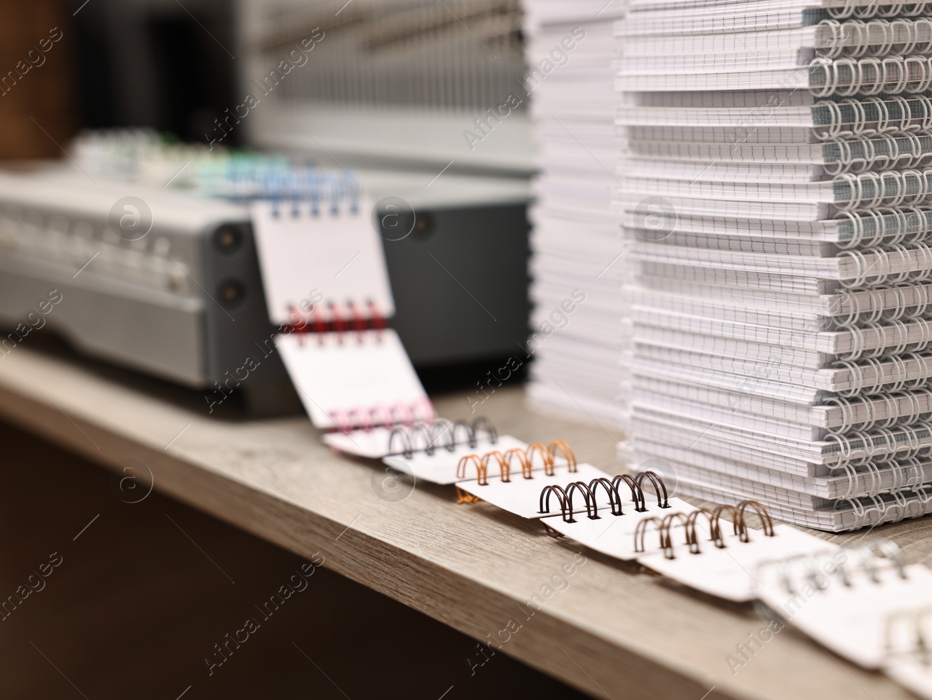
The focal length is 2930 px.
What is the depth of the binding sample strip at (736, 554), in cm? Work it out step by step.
Endpoints: (637, 559), (834, 545)
Real span ≈ 5.9 cm
Apparent span = √((834 - 637)² + (559 - 545)²) = 197 px
Depth = focal length · real span / apparent span = 2930 · 5.9 / 197 = 87.8 cm
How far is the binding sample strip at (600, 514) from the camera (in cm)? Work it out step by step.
Endpoints: (549, 527), (695, 507)
Real span ≈ 4.5 cm
Apparent span = √((695 - 549)² + (527 - 507)²) = 147 px
Depth = focal length · real span / apparent span = 2930 · 4.5 / 147 = 89.7 cm
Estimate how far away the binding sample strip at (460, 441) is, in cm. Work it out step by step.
Endpoints: (384, 463), (521, 441)
Real span ≈ 4.6 cm
Apparent span = √((521 - 384)² + (463 - 441)²) = 139 px
Depth = focal length · real span / apparent span = 2930 · 4.6 / 139 = 97.0 cm
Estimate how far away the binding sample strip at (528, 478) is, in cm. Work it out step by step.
Endpoints: (464, 490), (599, 470)
Real span ≈ 4.4 cm
Apparent span = √((599 - 464)² + (490 - 470)²) = 136 px
Depth = focal length · real span / apparent span = 2930 · 4.4 / 136 = 94.8 cm
